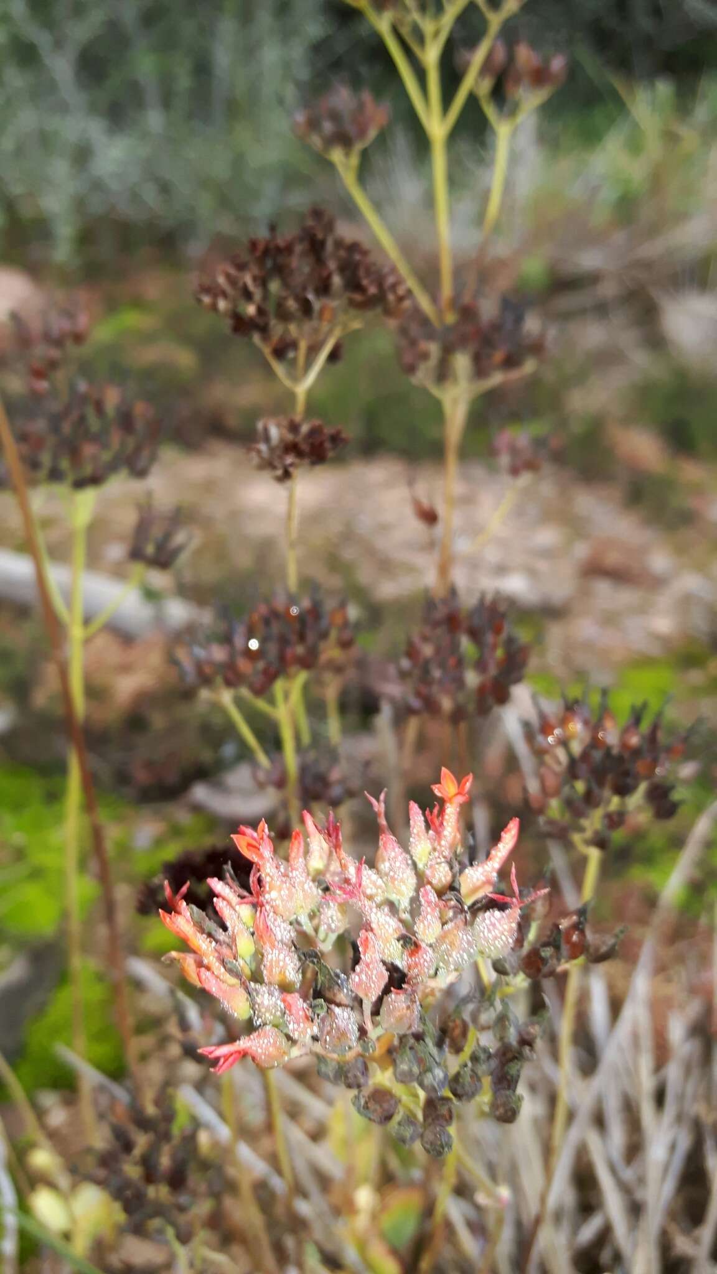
### Is it pixel x=57, y=1003 or the umbel inflorescence that's farther from the camera?
pixel x=57, y=1003

### How much farther off is the dried seed head seen at x=341, y=121 than the dark withered flower seen at x=301, y=289?
about 47 millimeters

### Which one's further back, pixel x=27, y=993 or the yellow-green stem seen at x=75, y=798?
pixel x=27, y=993

